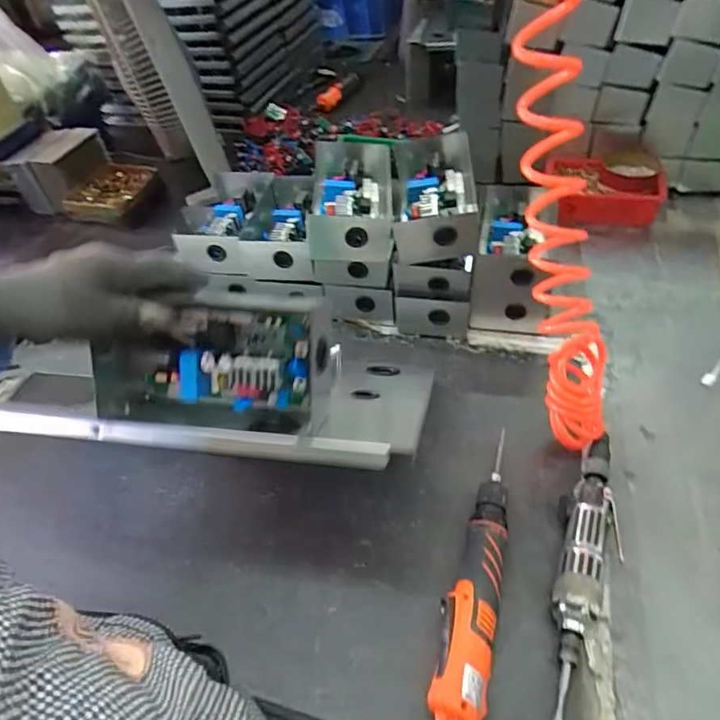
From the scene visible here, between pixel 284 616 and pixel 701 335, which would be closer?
pixel 284 616

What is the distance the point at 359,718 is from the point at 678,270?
0.791m

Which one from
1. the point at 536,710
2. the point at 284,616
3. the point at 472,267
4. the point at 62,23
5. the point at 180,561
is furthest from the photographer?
the point at 62,23

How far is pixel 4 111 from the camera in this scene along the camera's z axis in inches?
48.12

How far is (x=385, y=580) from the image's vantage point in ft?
1.744

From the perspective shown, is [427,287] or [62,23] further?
[62,23]

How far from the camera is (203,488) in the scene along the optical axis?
2.075 feet

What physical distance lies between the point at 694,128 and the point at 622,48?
19.6cm

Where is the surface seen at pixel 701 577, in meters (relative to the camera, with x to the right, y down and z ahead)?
(0.335, 0.212, 0.497)

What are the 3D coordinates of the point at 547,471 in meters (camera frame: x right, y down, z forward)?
(0.224, 0.133, 0.612)

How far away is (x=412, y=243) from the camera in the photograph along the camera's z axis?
0.651 m

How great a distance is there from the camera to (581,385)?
56.5 centimetres

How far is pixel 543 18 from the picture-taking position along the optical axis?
44.7cm

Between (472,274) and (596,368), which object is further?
(472,274)

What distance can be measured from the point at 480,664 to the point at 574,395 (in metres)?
0.275

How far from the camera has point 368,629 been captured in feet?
1.636

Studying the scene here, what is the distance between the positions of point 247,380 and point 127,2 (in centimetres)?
92.4

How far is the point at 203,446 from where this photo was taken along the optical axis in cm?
43.0

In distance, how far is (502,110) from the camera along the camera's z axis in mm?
853

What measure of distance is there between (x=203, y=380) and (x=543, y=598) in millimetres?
378

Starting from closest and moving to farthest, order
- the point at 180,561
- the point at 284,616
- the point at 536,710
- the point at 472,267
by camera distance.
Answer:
the point at 536,710 < the point at 284,616 < the point at 180,561 < the point at 472,267

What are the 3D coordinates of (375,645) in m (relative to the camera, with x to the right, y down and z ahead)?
(0.014, 0.269, 0.488)

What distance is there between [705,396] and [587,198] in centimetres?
41.1
